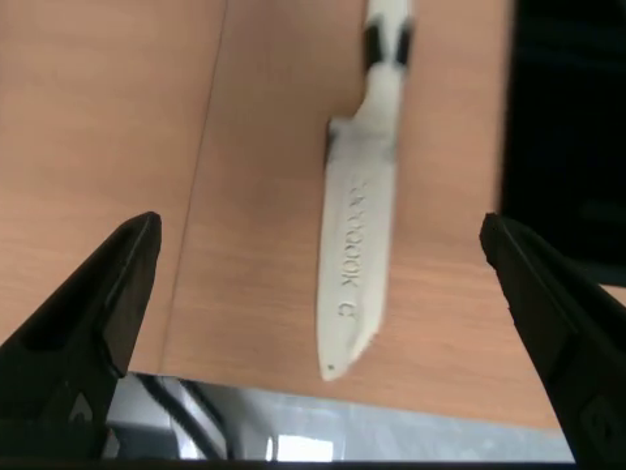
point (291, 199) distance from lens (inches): 10.4
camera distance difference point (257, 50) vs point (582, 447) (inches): 7.6
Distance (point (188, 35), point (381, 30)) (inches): 5.0
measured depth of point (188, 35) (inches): 10.9
